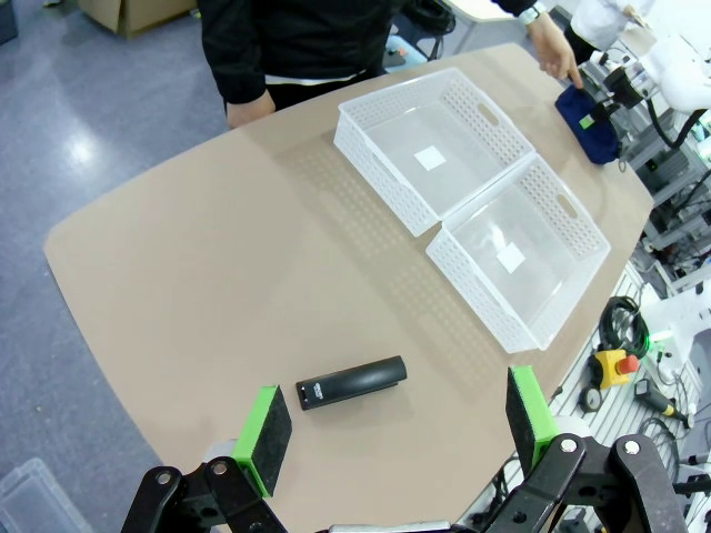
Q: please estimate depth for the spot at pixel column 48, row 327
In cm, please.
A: 109.5
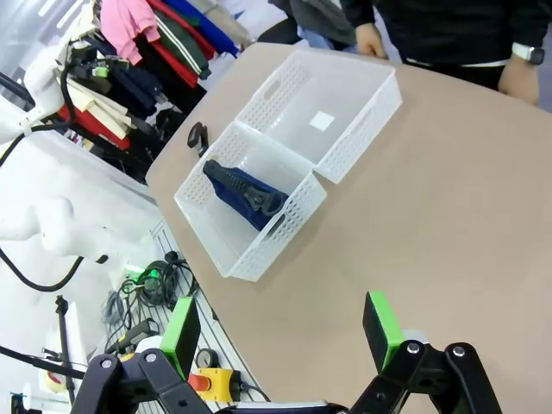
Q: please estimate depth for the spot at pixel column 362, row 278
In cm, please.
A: 41.4
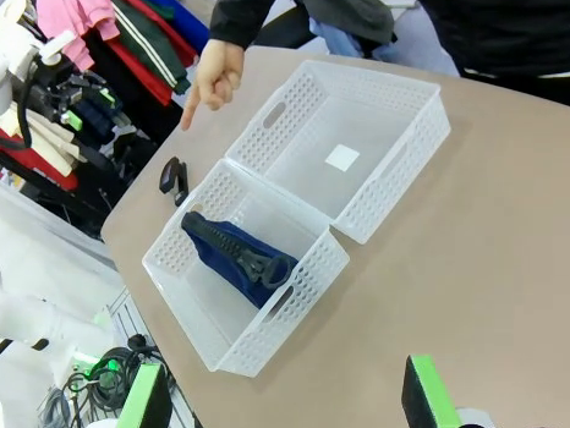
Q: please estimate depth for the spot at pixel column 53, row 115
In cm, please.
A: 75.6
